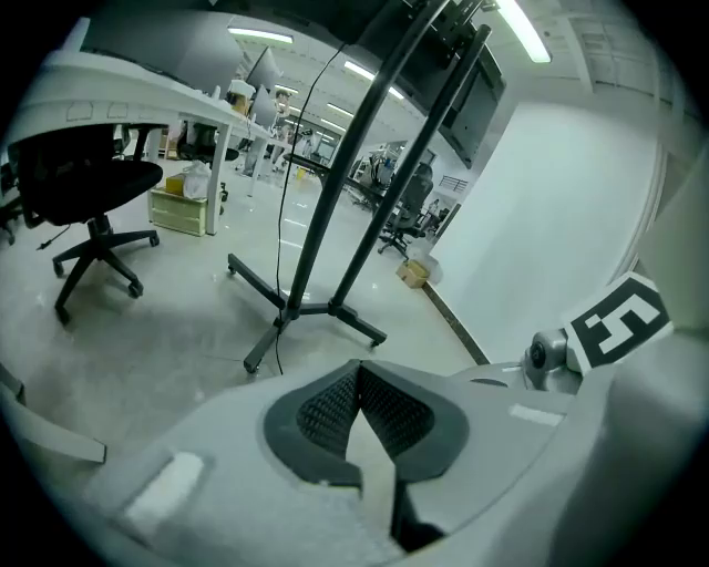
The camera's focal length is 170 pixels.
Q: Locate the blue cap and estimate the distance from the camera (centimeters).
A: no blue cap visible
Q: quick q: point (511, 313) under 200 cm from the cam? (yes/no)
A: yes
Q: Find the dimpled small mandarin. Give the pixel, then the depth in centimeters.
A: not in view
